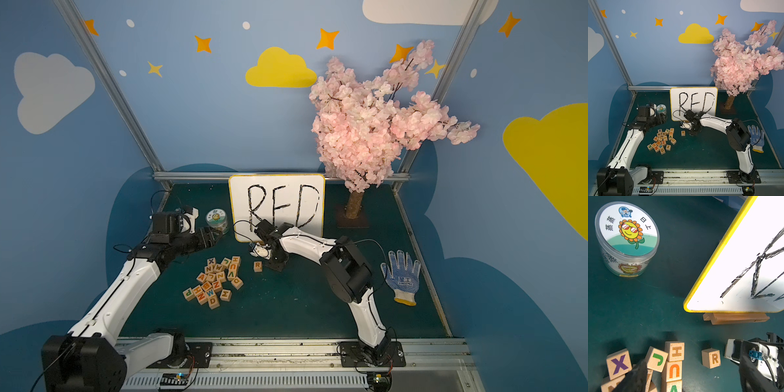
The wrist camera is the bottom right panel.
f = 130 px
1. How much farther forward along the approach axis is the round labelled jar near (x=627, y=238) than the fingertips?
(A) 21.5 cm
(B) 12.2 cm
B
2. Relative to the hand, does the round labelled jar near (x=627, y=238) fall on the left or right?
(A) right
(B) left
B
